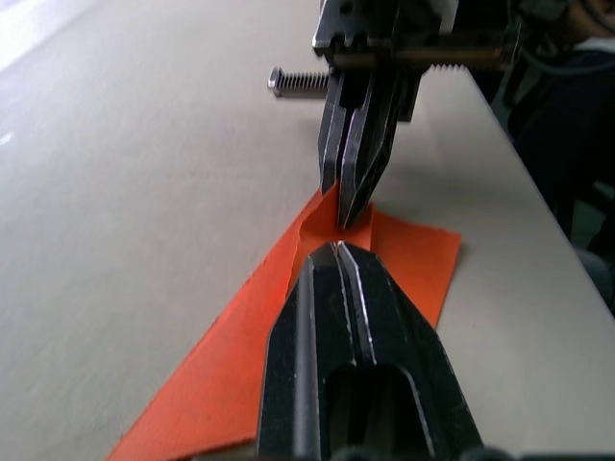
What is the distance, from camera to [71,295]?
0.494 feet

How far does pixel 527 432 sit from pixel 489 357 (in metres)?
0.026

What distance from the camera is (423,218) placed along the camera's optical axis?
18.3 cm

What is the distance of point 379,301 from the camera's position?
0.067m

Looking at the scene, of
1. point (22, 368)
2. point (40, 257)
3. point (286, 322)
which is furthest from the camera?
point (40, 257)

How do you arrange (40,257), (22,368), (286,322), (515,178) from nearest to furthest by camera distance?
1. (286,322)
2. (22,368)
3. (40,257)
4. (515,178)

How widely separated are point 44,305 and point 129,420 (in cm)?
6.2

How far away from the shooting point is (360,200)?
16.0 cm

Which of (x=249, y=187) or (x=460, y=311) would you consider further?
(x=249, y=187)

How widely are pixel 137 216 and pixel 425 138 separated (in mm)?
174

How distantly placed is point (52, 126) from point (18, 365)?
0.549ft

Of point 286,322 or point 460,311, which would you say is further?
point 460,311

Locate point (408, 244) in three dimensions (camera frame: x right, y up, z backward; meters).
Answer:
(0.045, -0.007, -0.169)

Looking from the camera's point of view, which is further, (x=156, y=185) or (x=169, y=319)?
(x=156, y=185)

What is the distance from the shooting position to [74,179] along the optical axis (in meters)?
0.202

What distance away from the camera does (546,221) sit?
0.631ft

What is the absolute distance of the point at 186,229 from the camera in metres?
0.178

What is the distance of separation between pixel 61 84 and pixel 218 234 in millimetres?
206

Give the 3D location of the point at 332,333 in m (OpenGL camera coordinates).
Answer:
(0.004, -0.017, -0.061)

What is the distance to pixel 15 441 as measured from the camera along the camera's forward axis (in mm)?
114

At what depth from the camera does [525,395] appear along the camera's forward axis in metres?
0.133

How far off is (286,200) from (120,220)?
0.265ft

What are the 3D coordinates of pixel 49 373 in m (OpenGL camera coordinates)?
(-0.090, -0.050, -0.129)
